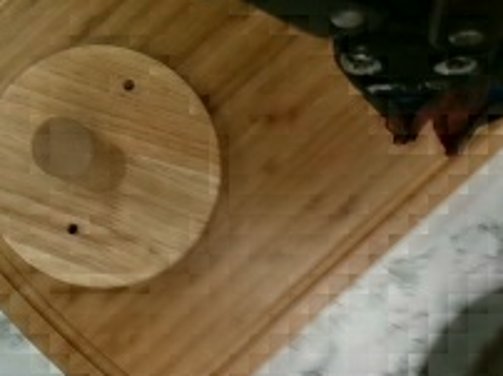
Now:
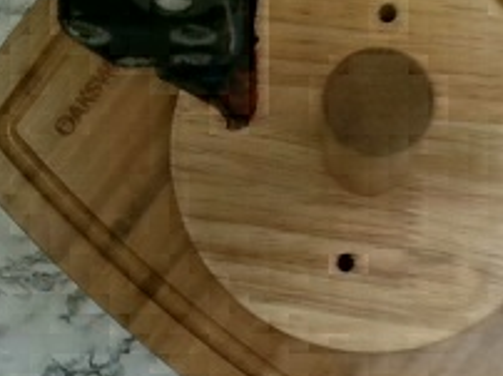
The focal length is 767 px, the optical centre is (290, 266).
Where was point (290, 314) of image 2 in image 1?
[35, 254]
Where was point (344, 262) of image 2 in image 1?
[72, 229]
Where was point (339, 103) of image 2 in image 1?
[41, 145]
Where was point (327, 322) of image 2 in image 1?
[55, 262]
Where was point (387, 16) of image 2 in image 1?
[128, 87]
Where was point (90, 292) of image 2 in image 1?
out of view
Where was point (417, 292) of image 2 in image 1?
[110, 255]
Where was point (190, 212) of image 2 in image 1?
out of view
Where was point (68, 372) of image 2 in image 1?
out of view
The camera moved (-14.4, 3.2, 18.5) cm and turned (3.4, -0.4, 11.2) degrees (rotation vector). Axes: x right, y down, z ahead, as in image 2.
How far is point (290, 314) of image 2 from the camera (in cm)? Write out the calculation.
Same point in image 1: (35, 254)
Lens distortion: small
With the camera's turn undone = (35, 254) rotated by (-3.4, 0.4, -11.2) degrees = (47, 349)
Disparity in x = 47 - 290 = -243 px
Pixels from centre = 47 - 290 = -243 px
Depth = (focal length · move right - pixels from centre · move ahead) / disparity = (767 · (-14.4) - (-243) · 18.5) / (-243) = (-11044.8 - (-4495.5)) / (-243) = -6549.3 / (-243) = 27.0 cm
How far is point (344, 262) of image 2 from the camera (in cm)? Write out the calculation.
Same point in image 1: (72, 229)
Lens distortion: small
With the camera's turn undone = (72, 229) rotated by (-3.4, 0.4, -11.2) degrees = (79, 317)
Disparity in x = 79 - 344 = -265 px
Pixels from centre = 79 - 290 = -211 px
Depth = (focal length · move right - pixels from centre · move ahead) / disparity = (767 · (-14.4) - (-211) · 18.5) / (-265) = (-11044.8 - (-3903.5)) / (-265) = -7141.3 / (-265) = 26.9 cm
